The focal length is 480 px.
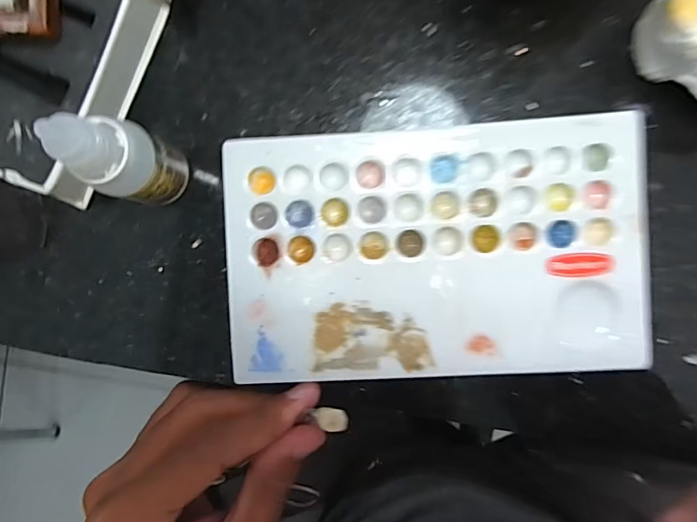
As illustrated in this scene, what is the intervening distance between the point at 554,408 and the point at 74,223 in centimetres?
36.3

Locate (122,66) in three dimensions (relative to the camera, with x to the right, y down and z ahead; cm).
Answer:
(-8.6, -7.4, 17.9)

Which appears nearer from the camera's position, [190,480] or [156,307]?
[190,480]

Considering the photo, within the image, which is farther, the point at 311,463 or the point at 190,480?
the point at 311,463

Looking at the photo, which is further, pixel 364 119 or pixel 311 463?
pixel 311 463

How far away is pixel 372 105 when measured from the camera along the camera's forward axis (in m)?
0.190

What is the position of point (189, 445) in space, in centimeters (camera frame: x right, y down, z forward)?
(-6.0, 7.0, 17.9)

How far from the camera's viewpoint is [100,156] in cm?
13.8

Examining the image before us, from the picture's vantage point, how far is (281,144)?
179 millimetres

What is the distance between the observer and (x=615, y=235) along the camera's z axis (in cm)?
17.9

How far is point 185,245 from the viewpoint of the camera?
194 mm

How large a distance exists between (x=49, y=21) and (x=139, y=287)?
0.101 m

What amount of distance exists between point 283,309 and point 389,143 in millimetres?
75

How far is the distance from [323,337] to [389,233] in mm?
47

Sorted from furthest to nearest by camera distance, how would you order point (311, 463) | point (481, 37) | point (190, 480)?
point (311, 463)
point (481, 37)
point (190, 480)

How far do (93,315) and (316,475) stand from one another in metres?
0.278

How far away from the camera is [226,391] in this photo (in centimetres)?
19.3

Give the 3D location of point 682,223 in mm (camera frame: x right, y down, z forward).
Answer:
(128, -14, 189)

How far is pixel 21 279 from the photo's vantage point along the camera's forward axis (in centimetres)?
19.5

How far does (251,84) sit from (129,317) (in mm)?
108

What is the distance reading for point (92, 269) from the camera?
19.5cm

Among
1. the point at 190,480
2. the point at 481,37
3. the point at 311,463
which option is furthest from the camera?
the point at 311,463

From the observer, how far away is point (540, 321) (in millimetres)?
181
